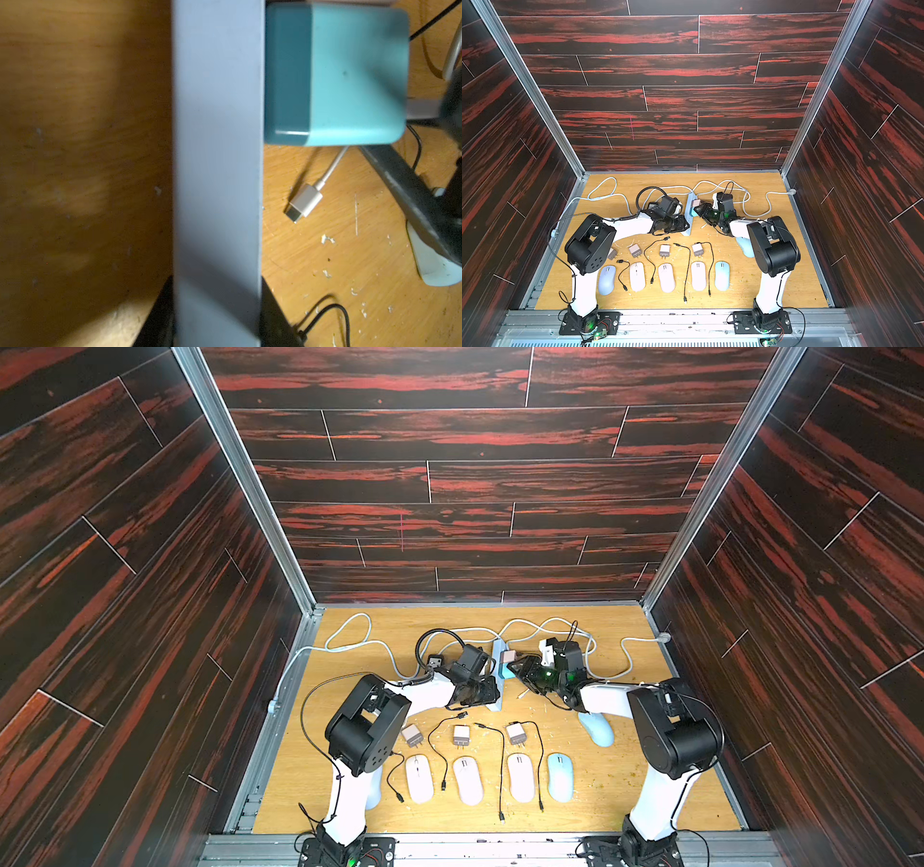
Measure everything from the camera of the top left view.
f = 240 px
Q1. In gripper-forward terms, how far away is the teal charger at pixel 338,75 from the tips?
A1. 0.7 centimeters

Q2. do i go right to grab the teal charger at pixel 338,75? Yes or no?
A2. yes

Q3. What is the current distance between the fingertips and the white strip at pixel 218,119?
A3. 6.6 centimeters

